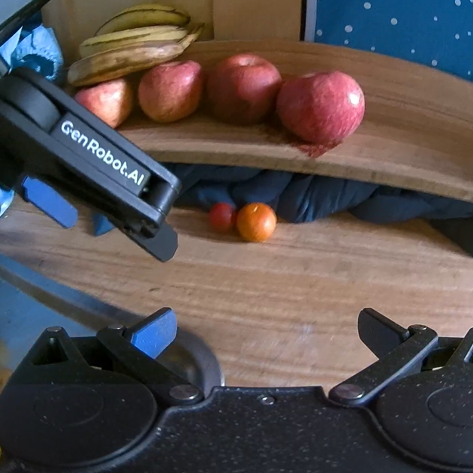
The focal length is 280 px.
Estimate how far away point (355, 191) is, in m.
0.223
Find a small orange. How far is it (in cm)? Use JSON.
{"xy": [256, 220], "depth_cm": 22.0}
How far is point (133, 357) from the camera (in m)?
0.068
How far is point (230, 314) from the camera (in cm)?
19.0
